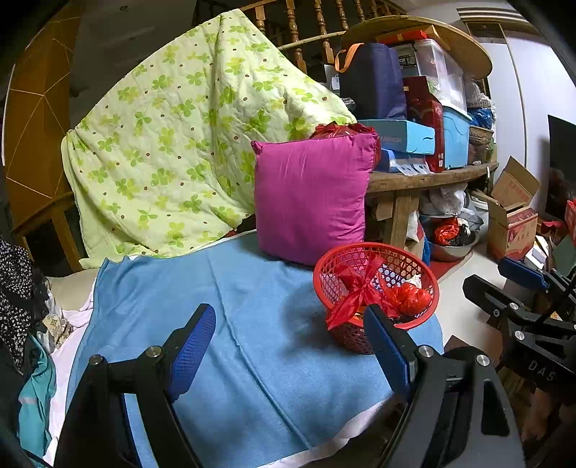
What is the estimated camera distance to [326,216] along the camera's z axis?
52.5cm

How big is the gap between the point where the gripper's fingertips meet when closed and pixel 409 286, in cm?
30.0

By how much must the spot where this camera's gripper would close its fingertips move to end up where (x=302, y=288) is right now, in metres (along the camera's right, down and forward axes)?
(0.040, 0.074, 0.443)

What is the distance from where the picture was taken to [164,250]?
0.91m

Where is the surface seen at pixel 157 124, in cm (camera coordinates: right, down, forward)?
(-66.9, -63.4, 86.9)

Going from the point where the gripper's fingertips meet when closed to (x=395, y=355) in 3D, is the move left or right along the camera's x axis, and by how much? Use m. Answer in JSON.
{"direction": "right", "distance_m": 0.045}

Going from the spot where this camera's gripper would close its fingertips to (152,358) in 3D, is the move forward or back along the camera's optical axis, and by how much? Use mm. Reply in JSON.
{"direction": "back", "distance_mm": 61}

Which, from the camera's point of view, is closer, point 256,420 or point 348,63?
point 256,420

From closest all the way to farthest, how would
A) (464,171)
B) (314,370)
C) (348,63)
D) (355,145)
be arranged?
(314,370) → (355,145) → (348,63) → (464,171)

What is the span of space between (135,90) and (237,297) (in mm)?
1205

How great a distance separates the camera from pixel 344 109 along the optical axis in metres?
0.70

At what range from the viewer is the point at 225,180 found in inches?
40.56

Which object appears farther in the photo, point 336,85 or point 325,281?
point 336,85

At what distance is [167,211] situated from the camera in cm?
97.8

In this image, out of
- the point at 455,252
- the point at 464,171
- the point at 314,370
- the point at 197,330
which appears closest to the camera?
the point at 197,330

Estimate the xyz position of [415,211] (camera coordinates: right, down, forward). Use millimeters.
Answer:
(565, -157, 850)

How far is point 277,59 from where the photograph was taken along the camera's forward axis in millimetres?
786

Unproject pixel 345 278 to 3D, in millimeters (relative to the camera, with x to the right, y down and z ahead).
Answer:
(97, 51, 355)

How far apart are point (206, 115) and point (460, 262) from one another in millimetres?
1835

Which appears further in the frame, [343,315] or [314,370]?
[314,370]

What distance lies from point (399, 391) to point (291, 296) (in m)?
0.49

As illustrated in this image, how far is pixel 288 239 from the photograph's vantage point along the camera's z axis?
24.35 inches

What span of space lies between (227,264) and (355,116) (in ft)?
2.45

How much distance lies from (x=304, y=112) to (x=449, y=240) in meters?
1.14

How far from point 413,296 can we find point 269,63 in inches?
43.51

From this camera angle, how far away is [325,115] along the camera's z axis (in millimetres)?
675

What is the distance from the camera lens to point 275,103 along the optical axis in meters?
0.72
